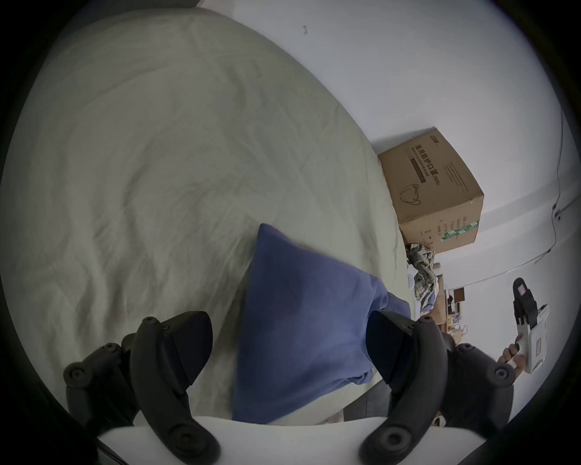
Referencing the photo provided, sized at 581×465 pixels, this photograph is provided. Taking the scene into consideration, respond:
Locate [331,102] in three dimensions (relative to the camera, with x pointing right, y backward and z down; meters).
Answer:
(0.177, -0.594, -0.570)

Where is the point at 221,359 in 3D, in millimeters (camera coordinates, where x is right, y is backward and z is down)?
(-52, -100, 96)

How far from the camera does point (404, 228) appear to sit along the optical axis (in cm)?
76.4

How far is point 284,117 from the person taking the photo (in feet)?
0.835

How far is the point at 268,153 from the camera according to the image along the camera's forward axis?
197mm

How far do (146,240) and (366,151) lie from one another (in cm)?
84.6

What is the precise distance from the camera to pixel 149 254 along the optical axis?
89 millimetres

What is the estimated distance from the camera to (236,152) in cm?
16.3

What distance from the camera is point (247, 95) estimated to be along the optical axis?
0.201 metres

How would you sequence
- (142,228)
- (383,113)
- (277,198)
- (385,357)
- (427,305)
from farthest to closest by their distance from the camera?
(427,305) > (383,113) > (277,198) > (142,228) > (385,357)

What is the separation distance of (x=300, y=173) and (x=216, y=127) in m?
0.127

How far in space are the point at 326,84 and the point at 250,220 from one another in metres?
0.998

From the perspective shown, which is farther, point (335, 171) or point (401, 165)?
point (401, 165)

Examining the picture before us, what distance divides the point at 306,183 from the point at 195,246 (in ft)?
0.565

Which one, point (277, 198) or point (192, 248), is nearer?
point (192, 248)

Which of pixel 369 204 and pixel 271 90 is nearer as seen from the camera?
pixel 271 90

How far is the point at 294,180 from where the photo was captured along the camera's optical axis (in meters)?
0.218

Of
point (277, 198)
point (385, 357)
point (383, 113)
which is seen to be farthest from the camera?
point (383, 113)

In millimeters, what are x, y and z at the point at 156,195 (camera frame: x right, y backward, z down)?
(-99, -100, -28)

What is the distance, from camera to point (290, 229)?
18.8cm

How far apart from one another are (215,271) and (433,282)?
1.012m

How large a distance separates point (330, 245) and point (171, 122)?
0.797 feet

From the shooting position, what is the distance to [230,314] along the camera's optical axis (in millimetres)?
118
